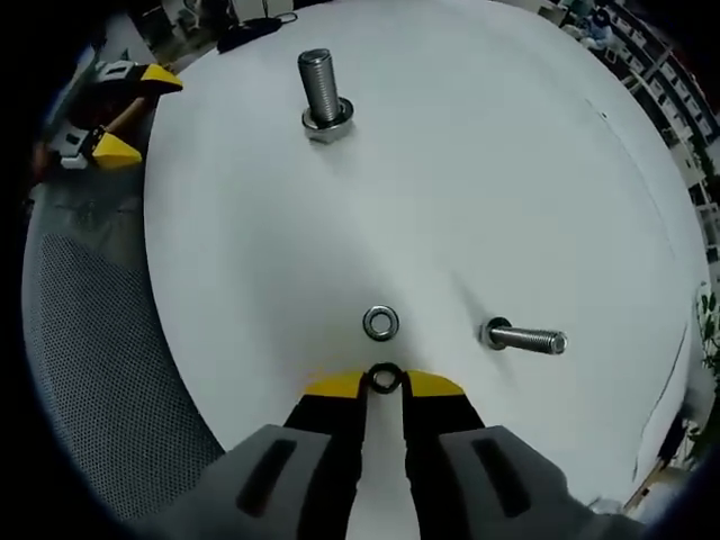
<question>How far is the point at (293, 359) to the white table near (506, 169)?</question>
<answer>Roughly 19.3 cm</answer>
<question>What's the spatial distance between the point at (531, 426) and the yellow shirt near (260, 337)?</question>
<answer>Yellow shirt not visible</answer>
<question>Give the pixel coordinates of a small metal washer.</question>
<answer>(385, 377)</answer>
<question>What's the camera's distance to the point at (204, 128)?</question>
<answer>Roughly 16.0 cm</answer>
